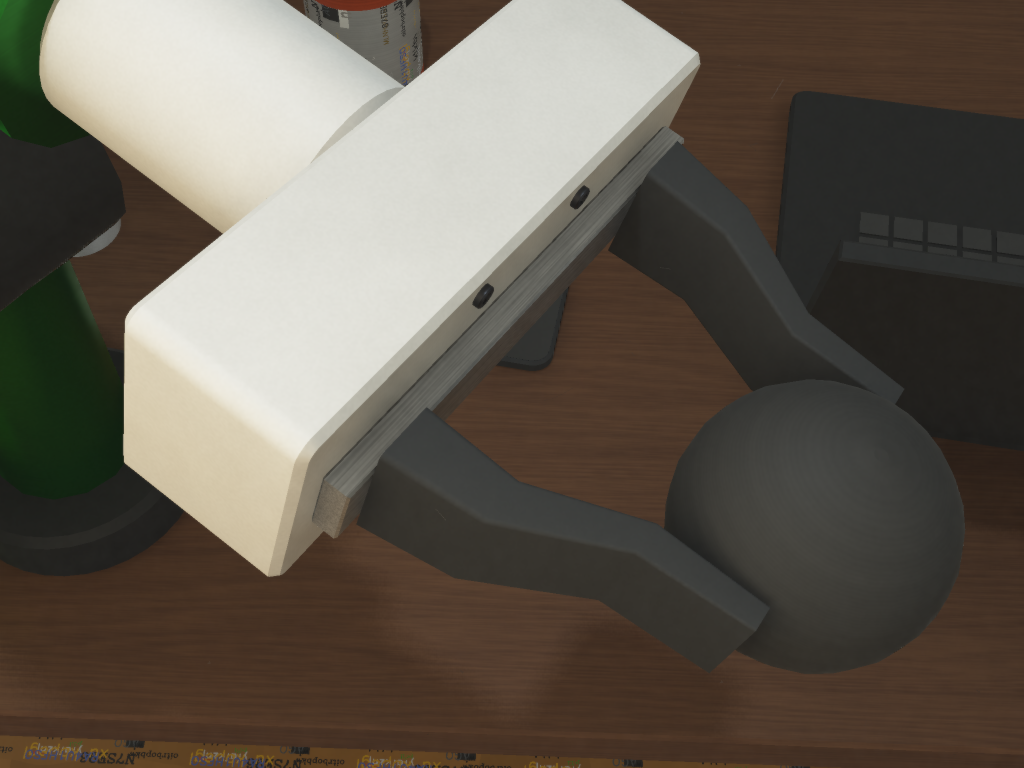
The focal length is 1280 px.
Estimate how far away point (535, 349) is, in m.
0.682
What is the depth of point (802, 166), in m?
0.756
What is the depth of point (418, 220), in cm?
23.2
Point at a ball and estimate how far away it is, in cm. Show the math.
Position in the image: (822, 521)
Opposite edges: (746, 394), (897, 650)
Size in the image = √((897 - 746)² + (650 - 394)²) = 297 px
Physical size ≈ 5.4 cm
Distance from the camera = focal length · physical size / size in the image = 1280 · 5.4 / 297 = 23.3 cm
